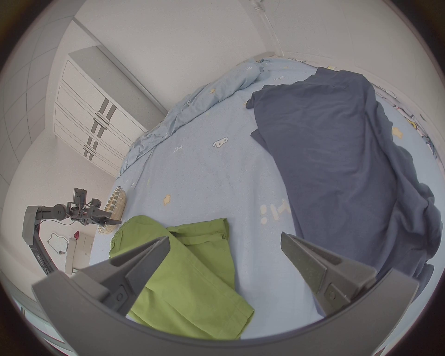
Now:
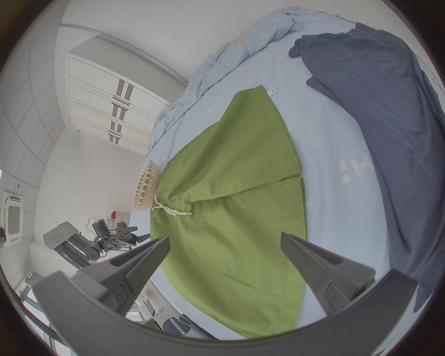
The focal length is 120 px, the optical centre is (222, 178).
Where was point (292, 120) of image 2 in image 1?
[231, 169]
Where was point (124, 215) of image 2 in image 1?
[87, 237]
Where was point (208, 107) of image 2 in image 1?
[175, 146]
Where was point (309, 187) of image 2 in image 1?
[234, 227]
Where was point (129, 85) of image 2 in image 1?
[113, 105]
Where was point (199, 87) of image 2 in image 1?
[172, 124]
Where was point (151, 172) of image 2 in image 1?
[118, 198]
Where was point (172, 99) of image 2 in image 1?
[150, 128]
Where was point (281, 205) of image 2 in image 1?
[210, 240]
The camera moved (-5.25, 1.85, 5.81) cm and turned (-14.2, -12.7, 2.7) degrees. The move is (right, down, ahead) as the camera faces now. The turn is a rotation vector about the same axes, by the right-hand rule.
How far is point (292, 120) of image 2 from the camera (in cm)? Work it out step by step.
In image 1: (231, 169)
Lens distortion: too large to triangulate
Depth ≈ 18.8 cm
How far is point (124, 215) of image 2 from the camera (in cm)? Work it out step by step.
In image 1: (87, 237)
Lens distortion: too large to triangulate
Depth ≈ 239.6 cm
